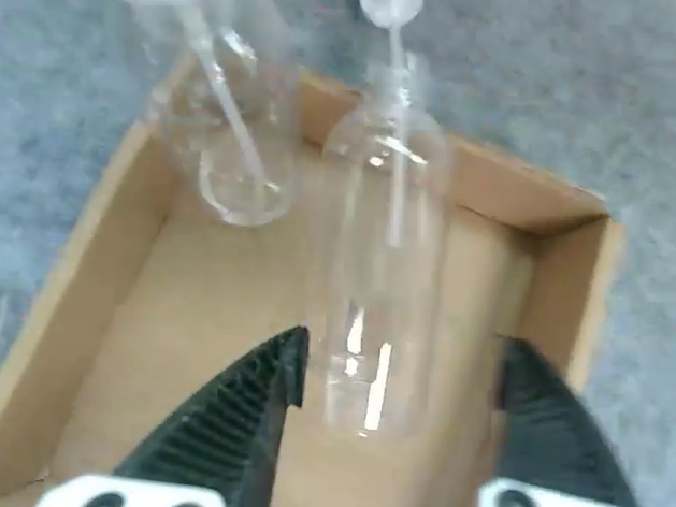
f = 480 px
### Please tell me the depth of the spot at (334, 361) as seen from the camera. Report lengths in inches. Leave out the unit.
7.1

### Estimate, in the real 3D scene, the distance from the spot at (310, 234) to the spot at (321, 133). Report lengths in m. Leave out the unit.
0.039

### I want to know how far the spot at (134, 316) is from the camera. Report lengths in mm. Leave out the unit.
180

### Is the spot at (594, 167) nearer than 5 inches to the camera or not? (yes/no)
No

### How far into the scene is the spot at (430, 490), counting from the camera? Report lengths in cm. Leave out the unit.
17.4

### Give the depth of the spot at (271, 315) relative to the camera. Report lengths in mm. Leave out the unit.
183

